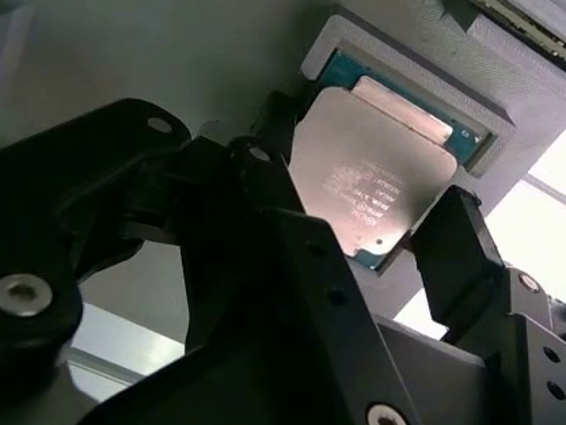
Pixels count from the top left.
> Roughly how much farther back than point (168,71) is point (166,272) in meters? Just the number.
0.039
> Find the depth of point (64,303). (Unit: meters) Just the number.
0.065
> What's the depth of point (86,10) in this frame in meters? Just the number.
0.143
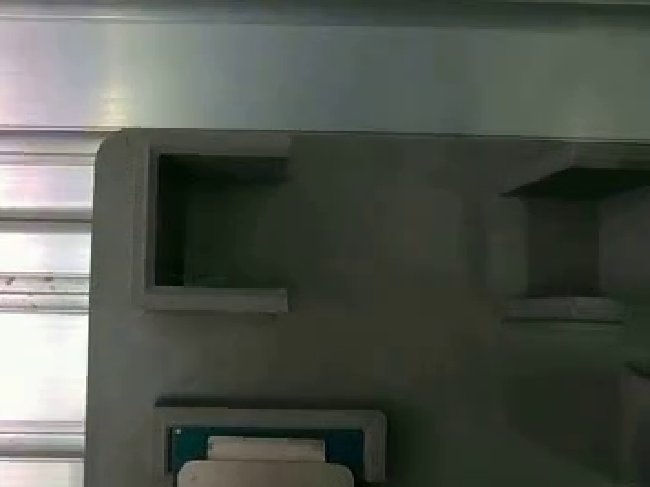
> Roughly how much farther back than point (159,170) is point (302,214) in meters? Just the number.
0.040
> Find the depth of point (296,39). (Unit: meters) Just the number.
0.200
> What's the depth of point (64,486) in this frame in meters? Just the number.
0.182
